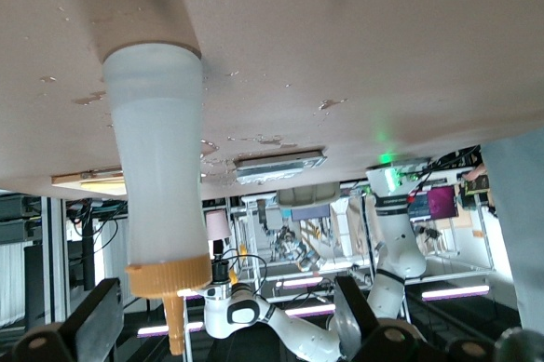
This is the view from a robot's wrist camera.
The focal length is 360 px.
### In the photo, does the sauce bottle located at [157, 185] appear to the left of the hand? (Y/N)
Y

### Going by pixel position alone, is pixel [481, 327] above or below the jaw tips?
below

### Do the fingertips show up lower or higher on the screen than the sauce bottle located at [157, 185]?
lower

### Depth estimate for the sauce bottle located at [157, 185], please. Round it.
9 inches

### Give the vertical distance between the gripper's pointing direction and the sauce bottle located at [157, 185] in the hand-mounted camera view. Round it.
up: 1 inch

